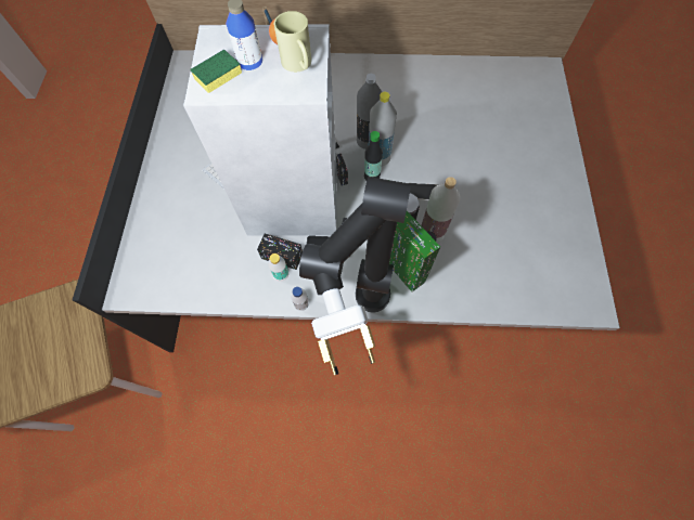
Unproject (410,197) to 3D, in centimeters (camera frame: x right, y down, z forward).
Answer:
(21.2, -20.8, 145.7)

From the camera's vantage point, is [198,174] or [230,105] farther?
[198,174]

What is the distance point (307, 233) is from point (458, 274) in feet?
1.734

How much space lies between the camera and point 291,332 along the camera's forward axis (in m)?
2.018

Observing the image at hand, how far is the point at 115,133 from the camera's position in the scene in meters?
2.495

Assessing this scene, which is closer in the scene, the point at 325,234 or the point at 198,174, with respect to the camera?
the point at 325,234

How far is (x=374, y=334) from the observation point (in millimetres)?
2010

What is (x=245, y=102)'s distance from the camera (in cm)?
95.0

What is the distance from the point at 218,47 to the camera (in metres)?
1.019

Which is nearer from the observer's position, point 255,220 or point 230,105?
point 230,105

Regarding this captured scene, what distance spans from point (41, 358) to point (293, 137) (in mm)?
1231

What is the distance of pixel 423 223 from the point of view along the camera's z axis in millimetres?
1446

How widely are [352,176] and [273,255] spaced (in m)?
0.471

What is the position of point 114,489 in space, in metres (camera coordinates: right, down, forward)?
(-0.942, 0.929, 1.767)

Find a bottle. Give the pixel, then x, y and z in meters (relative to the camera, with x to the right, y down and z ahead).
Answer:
[278, 268], at (-0.215, 0.025, 1.361)

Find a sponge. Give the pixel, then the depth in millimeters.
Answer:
(216, 70), 950 millimeters

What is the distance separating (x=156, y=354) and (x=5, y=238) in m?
1.061

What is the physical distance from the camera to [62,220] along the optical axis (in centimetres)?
227.1

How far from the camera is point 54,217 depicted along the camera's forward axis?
227.9 cm
